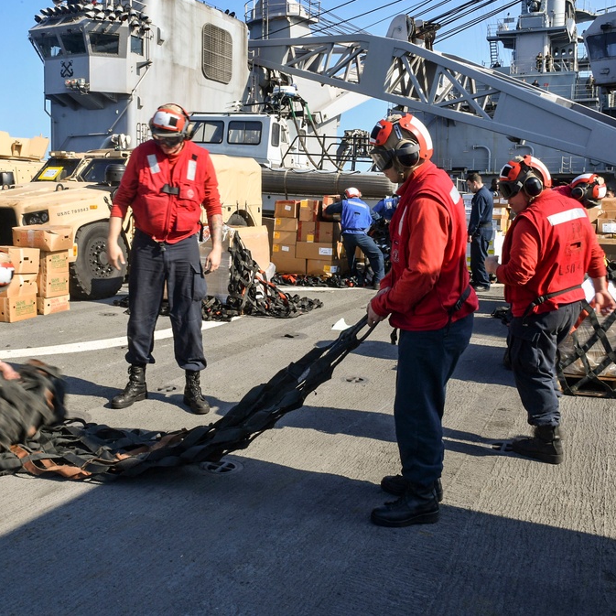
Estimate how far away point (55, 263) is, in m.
8.242
